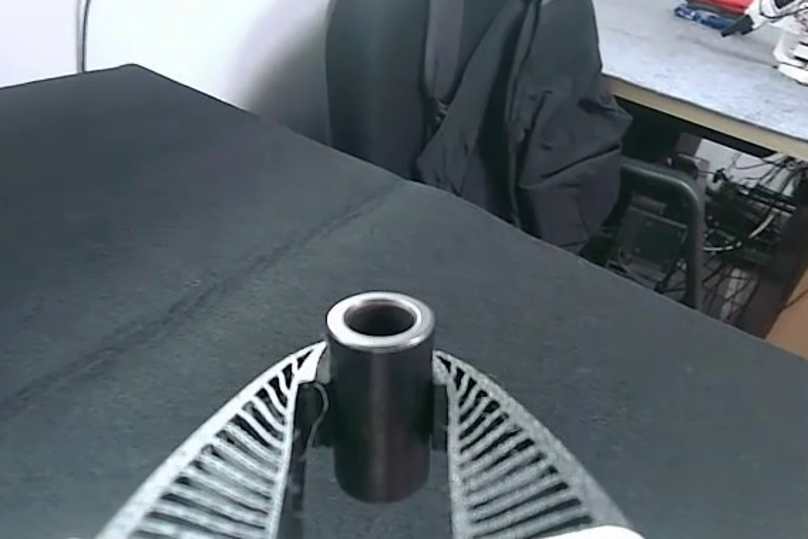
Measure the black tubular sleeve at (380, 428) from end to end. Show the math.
Physical span ≈ 4.2 cm
Edges: (380, 292), (380, 502)
Apparent span = 502 - 292 = 210 px
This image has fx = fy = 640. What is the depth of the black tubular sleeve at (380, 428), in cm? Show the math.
Distance = focal length · physical span / apparent span = 640 · 4.2 / 210 = 12.8 cm
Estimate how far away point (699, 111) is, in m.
0.92
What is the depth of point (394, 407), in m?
0.12
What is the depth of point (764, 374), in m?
0.39
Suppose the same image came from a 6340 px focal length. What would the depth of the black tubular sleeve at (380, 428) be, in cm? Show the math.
Distance = focal length · physical span / apparent span = 6340 · 4.2 / 210 = 126.8 cm
